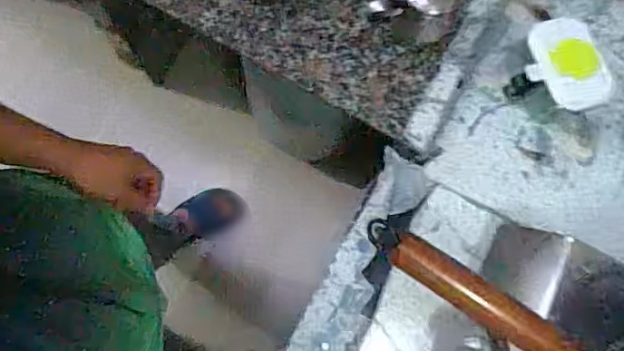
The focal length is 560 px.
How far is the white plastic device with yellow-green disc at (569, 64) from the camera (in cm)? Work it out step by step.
Edges: (569, 17), (569, 111)
True size ~ 11.5 cm
Apparent size = 111 - 17 = 94 px
Depth = focal length * true size / apparent size = 560 * 11.5 / 94 = 68.5 cm
